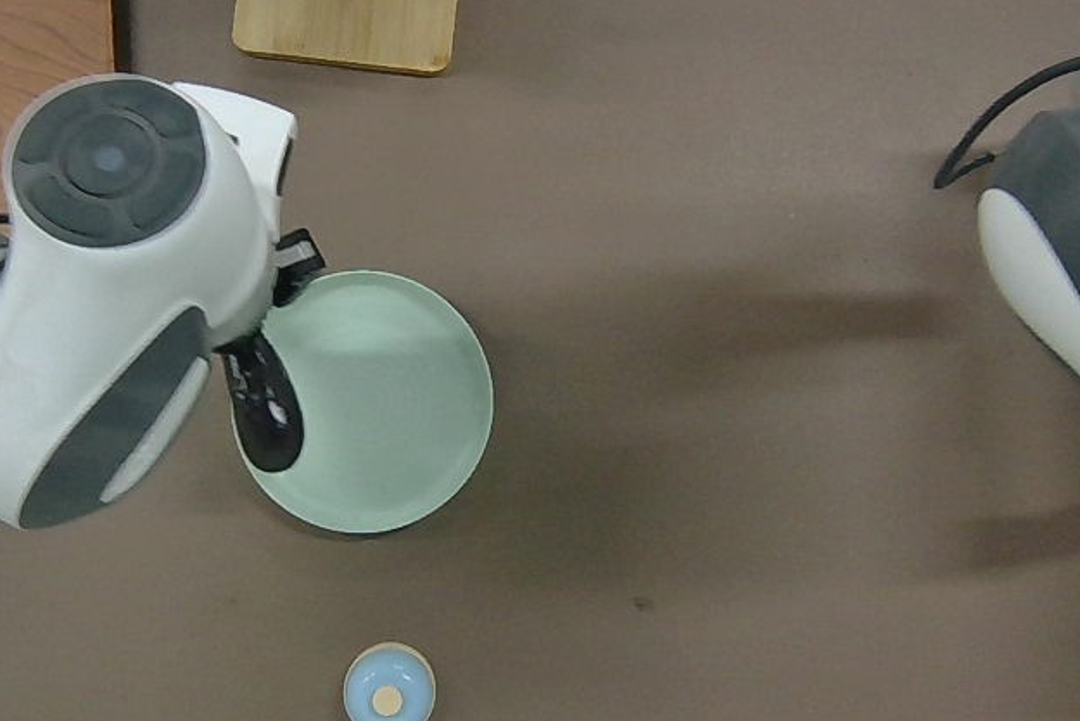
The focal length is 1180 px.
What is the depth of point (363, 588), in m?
0.841
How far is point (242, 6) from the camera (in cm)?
86.9
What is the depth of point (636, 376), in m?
0.851
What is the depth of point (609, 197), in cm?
85.9
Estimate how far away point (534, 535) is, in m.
0.843
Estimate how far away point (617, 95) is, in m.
0.874
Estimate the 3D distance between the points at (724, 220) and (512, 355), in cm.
18.5
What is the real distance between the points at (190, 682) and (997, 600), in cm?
58.0
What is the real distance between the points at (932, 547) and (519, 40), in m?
0.474
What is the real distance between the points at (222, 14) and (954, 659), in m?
0.709
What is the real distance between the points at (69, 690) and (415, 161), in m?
0.451
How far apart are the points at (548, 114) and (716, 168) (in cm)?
13.0
